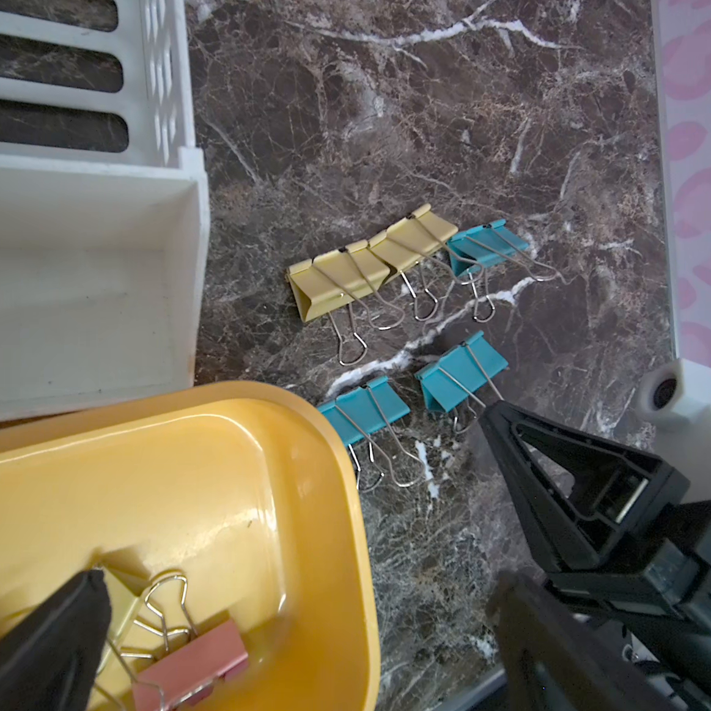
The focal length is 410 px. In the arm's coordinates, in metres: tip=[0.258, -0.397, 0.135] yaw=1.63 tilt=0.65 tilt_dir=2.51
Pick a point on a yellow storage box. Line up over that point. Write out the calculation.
Yellow storage box: pixel (336, 503)
Going straight down, the gripper lands at: (196, 478)
Error right in the picture ≈ 0.046 m
Error up in the picture ≈ -0.003 m
Picture right, in the arm's axes = (cos(yaw), sin(yaw)) = (cos(1.63), sin(1.63)) = (-0.059, 0.998)
Picture up, in the arm's axes = (-sin(yaw), cos(yaw)) = (-0.998, -0.059)
Move = error right · picture right + error up · picture up = 0.046 · (-0.059, 0.998) + (-0.003) · (-0.998, -0.059) = (0.000, 0.046) m
Target = tip + move = (0.258, -0.397) + (0.000, 0.046) = (0.258, -0.351) m
Distance to move = √(0.000² + 0.046²) = 0.046 m
Lined up already (within 0.02 m)? 0.046 ≥ 0.02, so no
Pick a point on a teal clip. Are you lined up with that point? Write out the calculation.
Teal clip: pixel (460, 371)
Going straight down, the gripper lands at: (196, 478)
Error right in the picture ≈ 0.162 m
Error up in the picture ≈ 0.046 m
Picture right, in the arm's axes = (cos(yaw), sin(yaw)) = (cos(1.63), sin(1.63)) = (-0.059, 0.998)
Picture up, in the arm's axes = (-sin(yaw), cos(yaw)) = (-0.998, -0.059)
Move = error right · picture right + error up · picture up = 0.162 · (-0.059, 0.998) + 0.046 · (-0.998, -0.059) = (-0.055, 0.159) m
Target = tip + move = (0.258, -0.397) + (-0.055, 0.159) = (0.203, -0.238) m
Distance to move = √((-0.055)² + 0.159²) = 0.168 m
Lined up (within 0.02 m)? 0.168 ≥ 0.02, so no
